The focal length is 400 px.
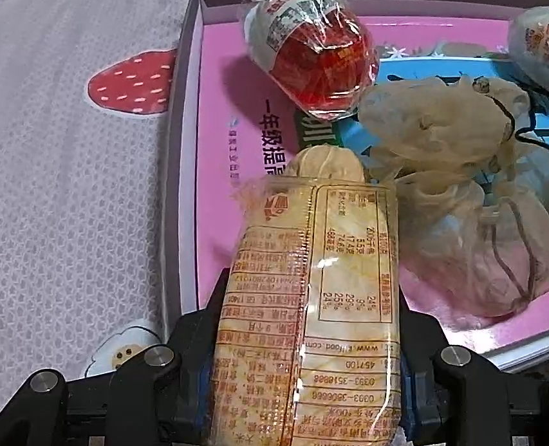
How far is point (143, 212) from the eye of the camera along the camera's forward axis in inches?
6.24

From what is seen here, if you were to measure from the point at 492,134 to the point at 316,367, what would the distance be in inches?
3.66

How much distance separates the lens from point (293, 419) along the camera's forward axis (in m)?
0.073

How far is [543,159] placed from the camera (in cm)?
11.8

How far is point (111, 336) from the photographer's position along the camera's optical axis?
0.131 metres

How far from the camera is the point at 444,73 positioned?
19.8cm

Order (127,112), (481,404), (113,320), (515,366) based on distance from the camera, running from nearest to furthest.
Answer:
(481,404)
(515,366)
(113,320)
(127,112)

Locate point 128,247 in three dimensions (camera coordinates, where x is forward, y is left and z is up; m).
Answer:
(0.150, 0.058, -0.011)

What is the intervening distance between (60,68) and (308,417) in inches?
9.25

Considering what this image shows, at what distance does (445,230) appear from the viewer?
117 millimetres

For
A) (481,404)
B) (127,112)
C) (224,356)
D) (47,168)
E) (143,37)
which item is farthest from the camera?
(143,37)

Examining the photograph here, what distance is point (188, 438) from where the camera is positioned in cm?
6.9

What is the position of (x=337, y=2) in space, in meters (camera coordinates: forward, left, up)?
(0.157, -0.027, 0.098)

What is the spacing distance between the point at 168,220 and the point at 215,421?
0.075 meters

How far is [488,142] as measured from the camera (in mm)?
114

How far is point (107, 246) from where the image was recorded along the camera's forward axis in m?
0.150

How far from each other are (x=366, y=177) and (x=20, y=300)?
0.465 feet

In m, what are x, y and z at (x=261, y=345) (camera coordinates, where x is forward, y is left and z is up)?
(0.084, 0.003, -0.027)

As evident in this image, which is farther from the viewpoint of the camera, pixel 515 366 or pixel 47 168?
pixel 47 168

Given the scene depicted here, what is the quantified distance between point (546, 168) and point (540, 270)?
0.037 metres

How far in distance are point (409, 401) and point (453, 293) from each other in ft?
0.215

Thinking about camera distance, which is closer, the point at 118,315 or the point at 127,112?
the point at 118,315

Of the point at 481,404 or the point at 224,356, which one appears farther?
the point at 224,356
